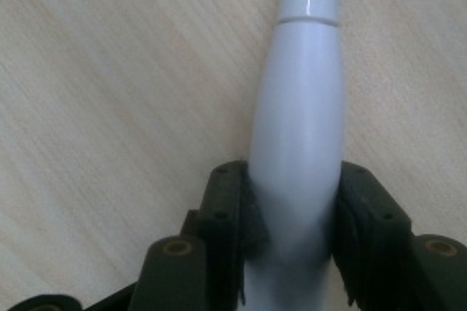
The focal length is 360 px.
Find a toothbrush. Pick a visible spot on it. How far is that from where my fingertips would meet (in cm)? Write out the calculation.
Where the fingertips would meet: pixel (281, 185), depth ≈ 11.2 cm
Toothbrush: pixel (295, 149), depth ≈ 8.0 cm
Forward = object depth - fingertip depth = 8.0 - 11.2 = -3.2 cm
Right of the fingertips ≈ 0.1 cm
Down from the fingertips ≈ -1.0 cm
Total distance = √(forward² + right² + down²) = √((-3.2)² + 0.1² + (-1.0)²) = 3.4 cm
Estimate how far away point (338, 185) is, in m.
0.09
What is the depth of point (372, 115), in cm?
10.7
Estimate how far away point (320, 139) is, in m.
0.08
